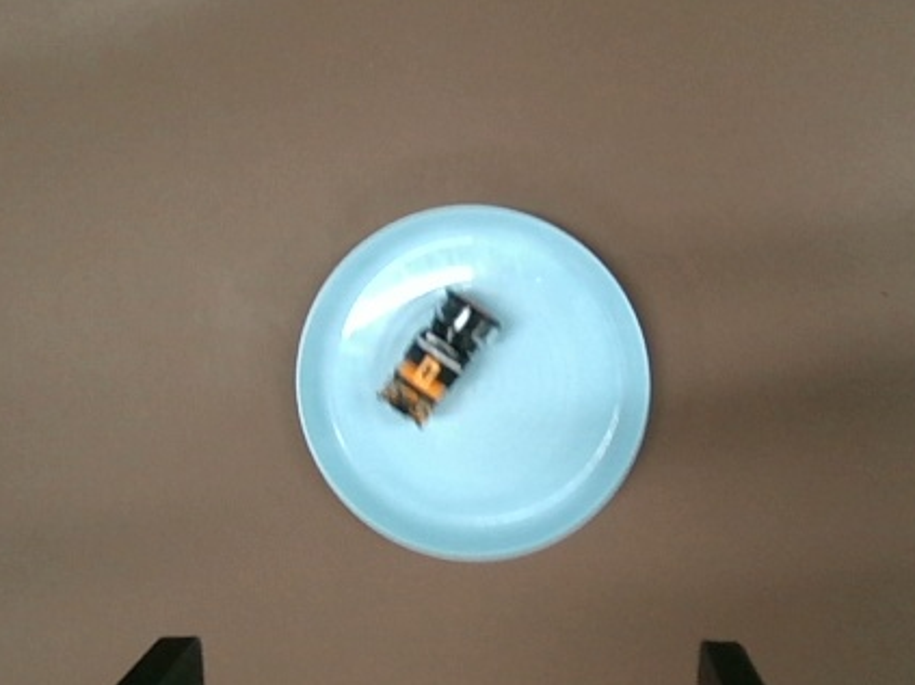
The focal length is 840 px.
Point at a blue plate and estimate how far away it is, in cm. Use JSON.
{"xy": [533, 437], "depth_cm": 45.4}
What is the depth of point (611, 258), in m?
0.446
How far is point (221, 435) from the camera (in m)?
0.472
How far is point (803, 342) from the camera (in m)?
0.444
